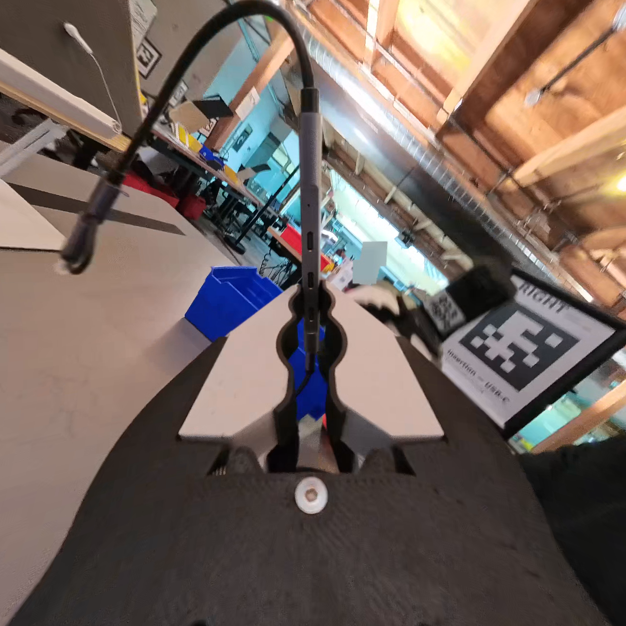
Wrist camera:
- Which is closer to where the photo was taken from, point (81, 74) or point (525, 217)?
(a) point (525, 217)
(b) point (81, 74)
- b
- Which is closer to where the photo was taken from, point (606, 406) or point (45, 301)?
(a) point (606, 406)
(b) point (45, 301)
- b
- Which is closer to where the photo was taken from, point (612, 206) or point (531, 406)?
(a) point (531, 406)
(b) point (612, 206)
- a
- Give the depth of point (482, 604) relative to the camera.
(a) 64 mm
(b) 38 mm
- b
